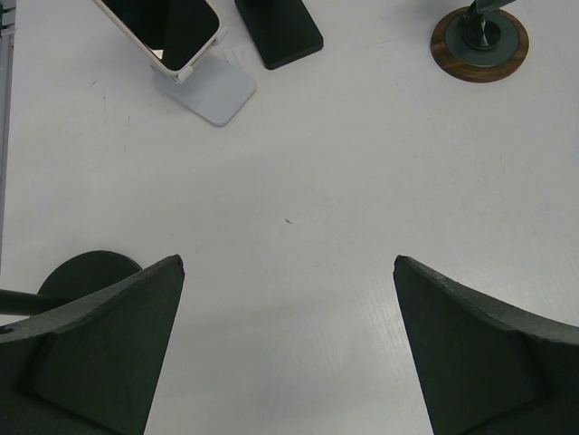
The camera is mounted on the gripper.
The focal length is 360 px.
**Question:** Is the white stand at (x=215, y=91) located right or left of the gripper in the camera view?
**Answer:** Left.

**Question:** Quick check: is the black stand at (x=280, y=32) more than 20 inches away from the fingertips on the gripper, as the crow flies? True or false?
**Answer:** False.

